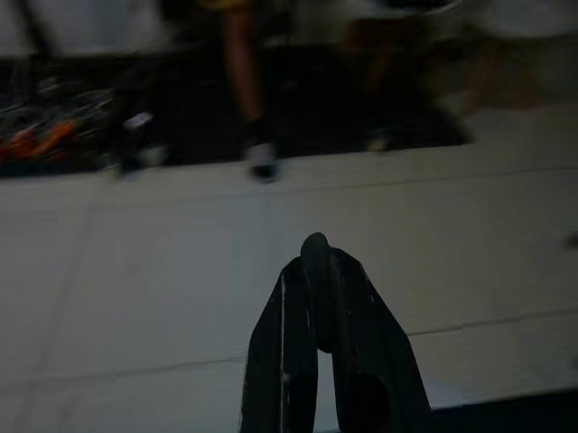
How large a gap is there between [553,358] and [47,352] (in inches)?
46.33

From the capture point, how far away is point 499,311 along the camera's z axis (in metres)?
0.927

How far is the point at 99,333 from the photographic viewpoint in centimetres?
89.0

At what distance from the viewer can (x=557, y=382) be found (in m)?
0.823

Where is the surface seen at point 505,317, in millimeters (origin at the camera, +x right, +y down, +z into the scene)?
(540, 256, 914)

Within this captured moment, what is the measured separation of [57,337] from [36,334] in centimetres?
5.3

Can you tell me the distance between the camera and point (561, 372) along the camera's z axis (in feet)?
2.737

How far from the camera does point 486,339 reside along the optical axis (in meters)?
0.878

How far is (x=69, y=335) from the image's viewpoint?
2.906 ft

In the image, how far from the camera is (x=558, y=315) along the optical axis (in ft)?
3.021

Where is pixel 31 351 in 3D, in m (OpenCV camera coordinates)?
(-0.602, 0.318, 0.862)

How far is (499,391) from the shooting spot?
31.83 inches

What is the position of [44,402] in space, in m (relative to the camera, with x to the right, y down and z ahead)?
(-0.527, 0.406, 0.800)

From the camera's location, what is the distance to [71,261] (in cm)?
102.5
